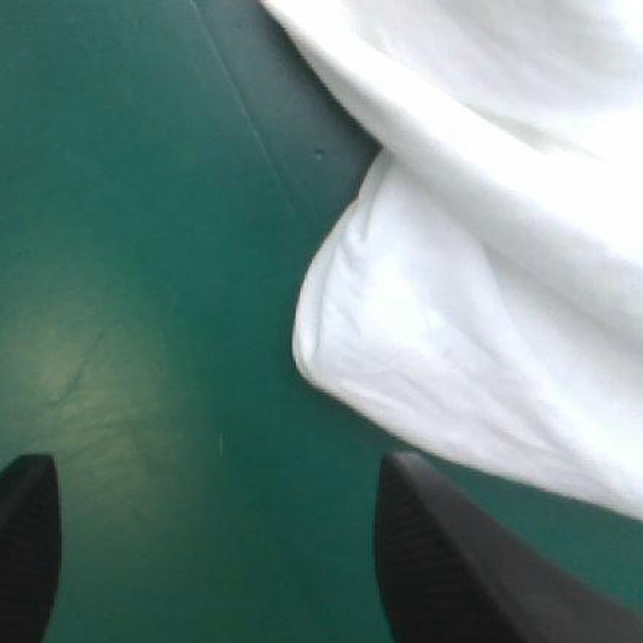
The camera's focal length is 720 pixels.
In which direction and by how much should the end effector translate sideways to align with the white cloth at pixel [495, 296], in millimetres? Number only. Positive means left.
-64
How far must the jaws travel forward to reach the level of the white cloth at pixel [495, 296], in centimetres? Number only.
5.7
